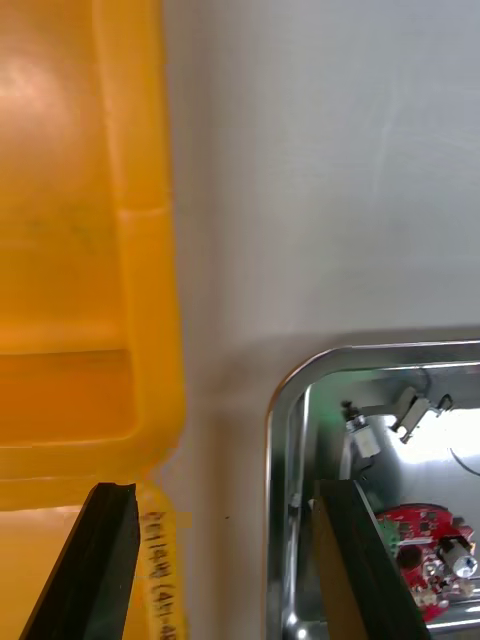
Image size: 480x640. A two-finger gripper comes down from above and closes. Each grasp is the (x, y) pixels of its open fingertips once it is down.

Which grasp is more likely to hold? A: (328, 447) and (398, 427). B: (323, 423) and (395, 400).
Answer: A

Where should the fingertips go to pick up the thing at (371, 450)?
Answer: [[333, 438], [391, 431]]

